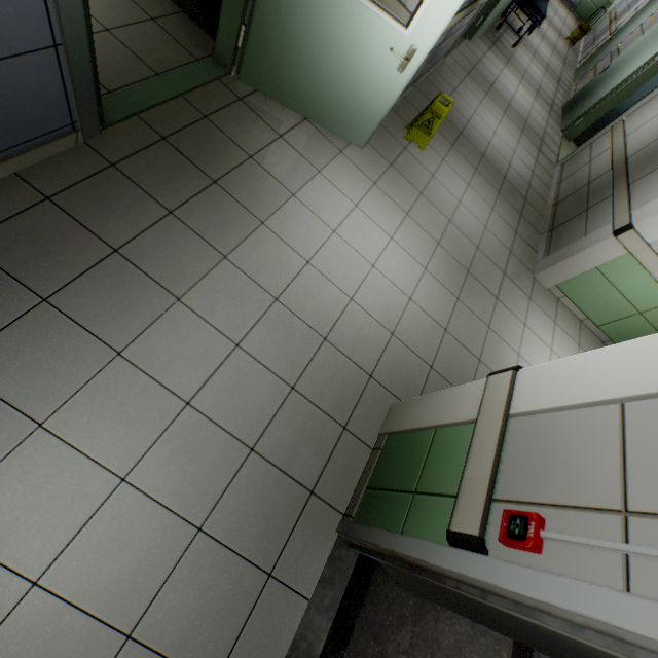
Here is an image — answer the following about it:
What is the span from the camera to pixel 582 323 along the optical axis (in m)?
4.78

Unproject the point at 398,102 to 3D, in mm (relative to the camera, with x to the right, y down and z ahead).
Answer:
(967, -3157, 4582)

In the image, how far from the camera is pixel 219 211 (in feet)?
8.67

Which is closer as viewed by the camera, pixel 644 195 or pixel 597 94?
pixel 644 195

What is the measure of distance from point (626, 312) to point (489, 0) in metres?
6.25

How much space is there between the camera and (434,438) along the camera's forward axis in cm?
204

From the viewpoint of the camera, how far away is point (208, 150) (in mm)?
2801

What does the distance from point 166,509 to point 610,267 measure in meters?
5.26

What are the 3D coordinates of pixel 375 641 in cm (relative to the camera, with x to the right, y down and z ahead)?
(29, 196, 206)

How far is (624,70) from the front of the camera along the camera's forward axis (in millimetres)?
6625

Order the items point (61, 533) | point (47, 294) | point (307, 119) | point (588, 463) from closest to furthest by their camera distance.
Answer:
point (588, 463), point (61, 533), point (47, 294), point (307, 119)

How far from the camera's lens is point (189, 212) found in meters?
2.52

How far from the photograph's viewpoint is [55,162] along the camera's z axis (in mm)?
2191

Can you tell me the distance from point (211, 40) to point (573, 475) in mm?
4521

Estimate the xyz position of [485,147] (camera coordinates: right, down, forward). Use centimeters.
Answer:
(256, -296, 538)

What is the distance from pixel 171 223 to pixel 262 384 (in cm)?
136

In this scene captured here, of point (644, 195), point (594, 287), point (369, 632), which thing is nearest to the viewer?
point (369, 632)

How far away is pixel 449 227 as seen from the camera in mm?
4070

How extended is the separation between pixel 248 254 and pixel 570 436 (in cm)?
231

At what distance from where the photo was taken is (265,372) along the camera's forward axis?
7.70ft

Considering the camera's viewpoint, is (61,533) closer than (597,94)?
Yes

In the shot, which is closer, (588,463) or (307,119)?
(588,463)

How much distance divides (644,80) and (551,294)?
538cm
